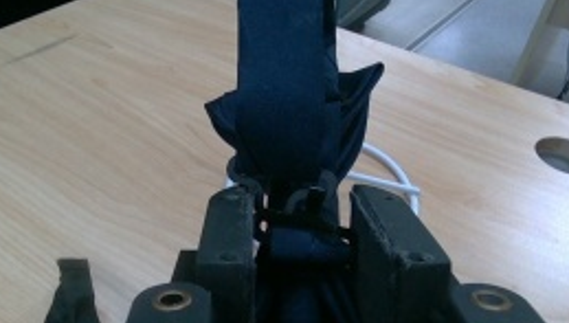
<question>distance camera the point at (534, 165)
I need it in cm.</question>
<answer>approximately 38.5 centimeters</answer>
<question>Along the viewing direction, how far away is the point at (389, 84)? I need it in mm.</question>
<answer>approximately 466 millimeters</answer>
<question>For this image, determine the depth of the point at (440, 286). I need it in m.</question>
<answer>approximately 0.077 meters</answer>
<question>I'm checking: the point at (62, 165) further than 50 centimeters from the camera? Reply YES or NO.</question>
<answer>NO</answer>
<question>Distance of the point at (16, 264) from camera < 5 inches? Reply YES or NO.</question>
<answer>NO</answer>
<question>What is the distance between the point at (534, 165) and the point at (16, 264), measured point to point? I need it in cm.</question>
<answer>approximately 38.1 centimeters</answer>
